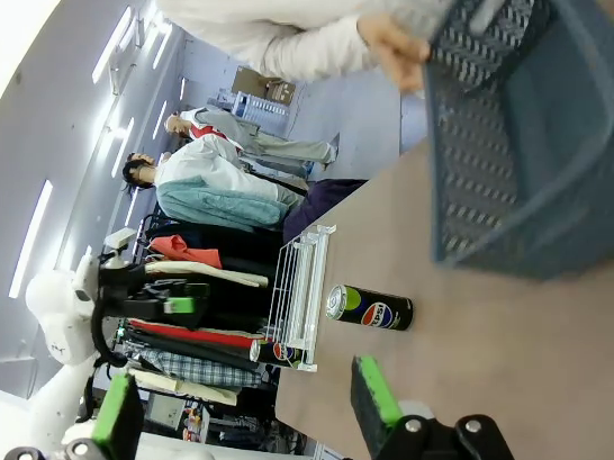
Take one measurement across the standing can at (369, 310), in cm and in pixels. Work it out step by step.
Physical size: about 5.4 cm
Edge pixels: (366, 325), (373, 291)
Size in pixels = sqrt((373 - 366)^2 + (325 - 291)^2) = 35 px
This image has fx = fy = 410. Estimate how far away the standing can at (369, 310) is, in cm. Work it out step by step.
Distance = focal length * physical size / size in pixels = 410 * 5.4 / 35 = 63.3 cm
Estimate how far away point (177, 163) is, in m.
2.248
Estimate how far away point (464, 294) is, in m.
0.508
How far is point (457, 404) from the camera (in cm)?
46.0
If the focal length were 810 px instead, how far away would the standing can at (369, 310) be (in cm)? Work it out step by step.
Distance = focal length * physical size / size in pixels = 810 * 5.4 / 35 = 125.0 cm
